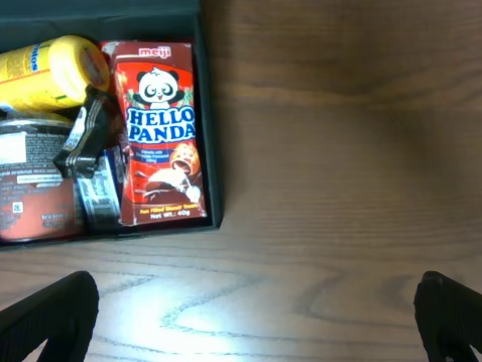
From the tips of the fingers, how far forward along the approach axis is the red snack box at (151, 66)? 19.0 cm
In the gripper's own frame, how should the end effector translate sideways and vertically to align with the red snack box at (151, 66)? 8.0 cm to the left, 4.6 cm up
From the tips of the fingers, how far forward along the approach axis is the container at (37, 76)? 20.2 cm
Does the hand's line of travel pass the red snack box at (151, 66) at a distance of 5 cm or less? nope
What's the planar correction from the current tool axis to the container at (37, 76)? 17.8 cm to the left, 3.8 cm up
